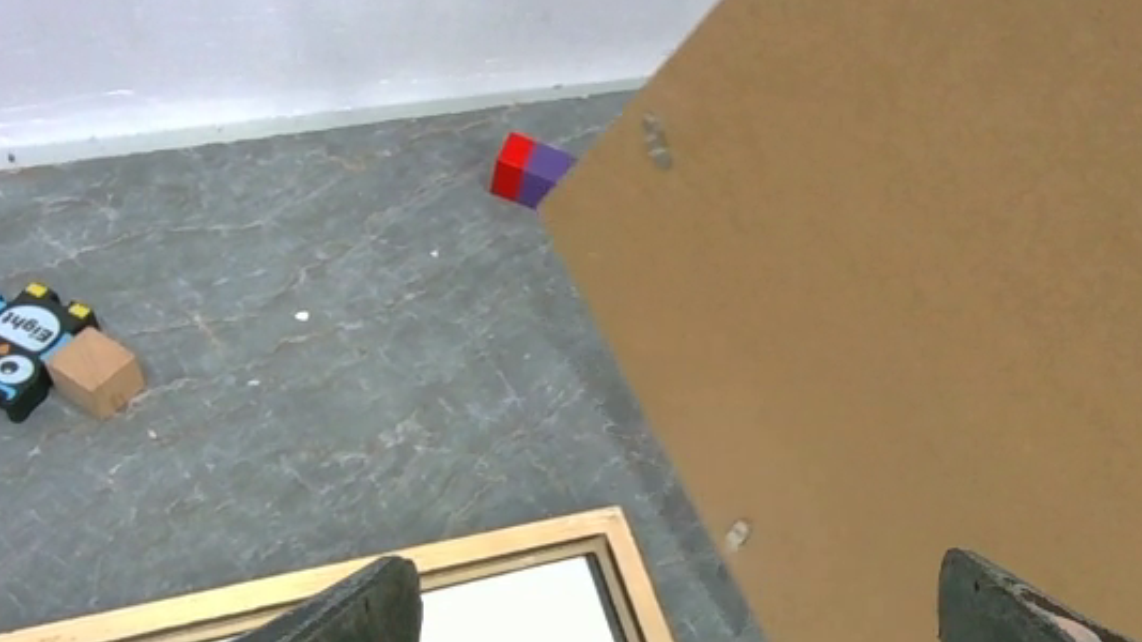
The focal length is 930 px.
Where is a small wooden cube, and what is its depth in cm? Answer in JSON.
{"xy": [97, 373], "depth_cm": 46.8}
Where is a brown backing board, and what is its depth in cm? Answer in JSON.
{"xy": [1072, 255], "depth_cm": 28.2}
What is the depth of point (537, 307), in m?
0.614
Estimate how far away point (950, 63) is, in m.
0.280
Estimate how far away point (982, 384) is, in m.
0.326
